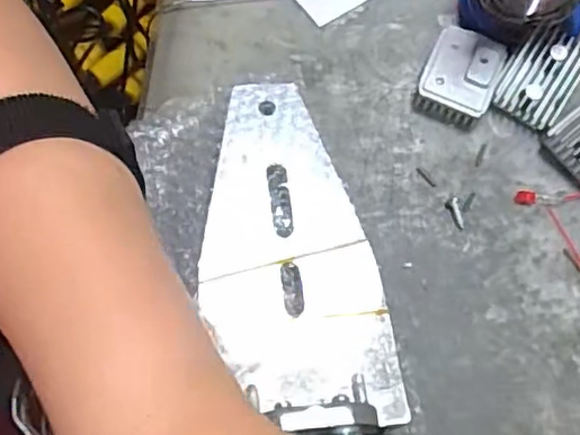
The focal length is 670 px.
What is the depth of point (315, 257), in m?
0.269
